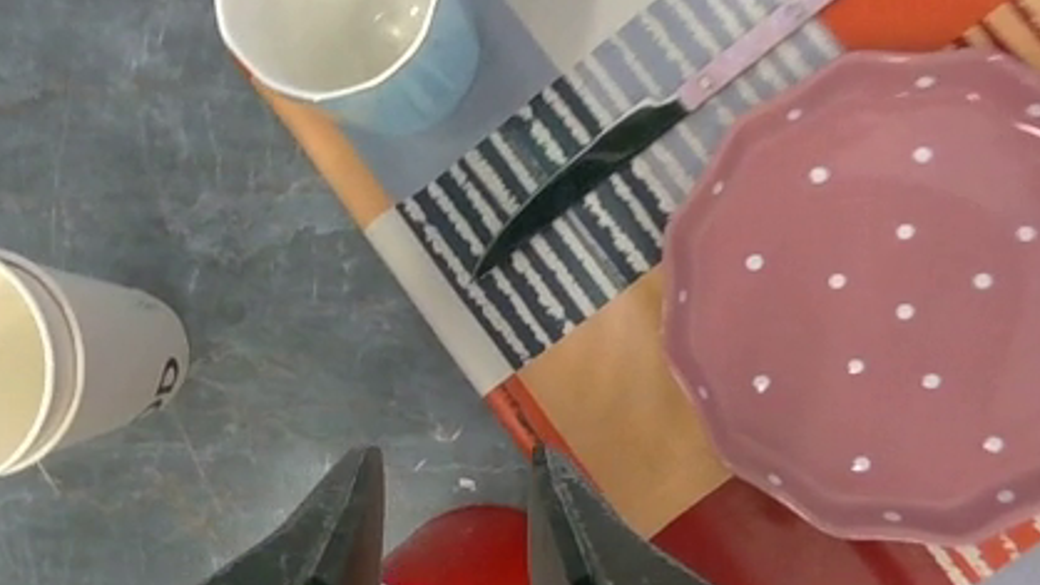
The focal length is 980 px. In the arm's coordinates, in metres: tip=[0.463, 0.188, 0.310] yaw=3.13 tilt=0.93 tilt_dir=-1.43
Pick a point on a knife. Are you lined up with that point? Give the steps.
Knife: at (653, 120)
Going straight down, the gripper lands at: (598, 412)
Offset right in the image ≈ 0.027 m
Offset up in the image ≈ 0.125 m
Image right, in the arm's axes = (cos(yaw), sin(yaw)) = (cos(3.13), sin(3.13)) = (-1.000, 0.012)
Image up, in the arm's axes = (-sin(yaw), cos(yaw)) = (-0.012, -1.000)
Move = offset right × image right + offset up × image up = 0.027 × (-1.000, 0.012) + 0.125 × (-0.012, -1.000) = (-0.029, -0.125) m
New position = tip + move = (0.463, 0.188) + (-0.029, -0.125) = (0.434, 0.063) m
Length of the move = √((-0.029)² + (-0.125)²) = 0.128 m
Lined up (within 0.02 m)? 0.128 ≥ 0.02, so no
